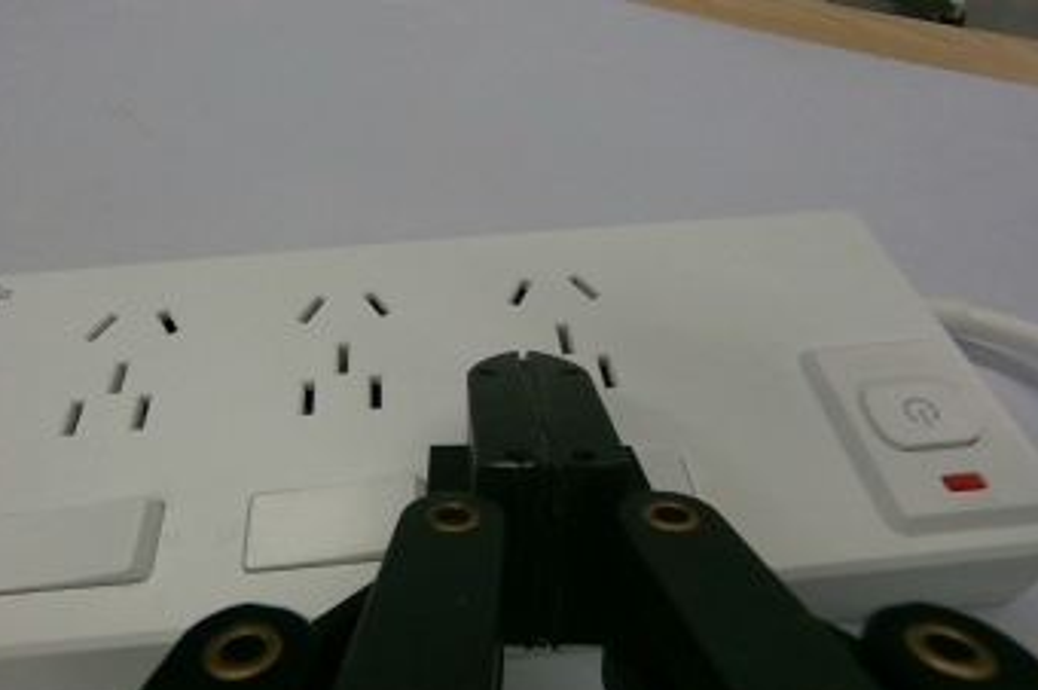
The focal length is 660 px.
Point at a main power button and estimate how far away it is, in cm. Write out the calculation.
Location: (917, 410)
Endpoints: (867, 419), (973, 409)
Apparent size = √((973 − 867)² + (419 − 409)²) = 106 px
Actual size ≈ 1.9 cm
Distance = focal length × actual size / apparent size = 660 × 1.9 / 106 = 11.8 cm
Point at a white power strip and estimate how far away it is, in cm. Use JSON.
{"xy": [132, 459], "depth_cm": 11.6}
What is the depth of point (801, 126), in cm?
22.1
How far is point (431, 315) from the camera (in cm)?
13.6
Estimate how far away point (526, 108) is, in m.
0.232
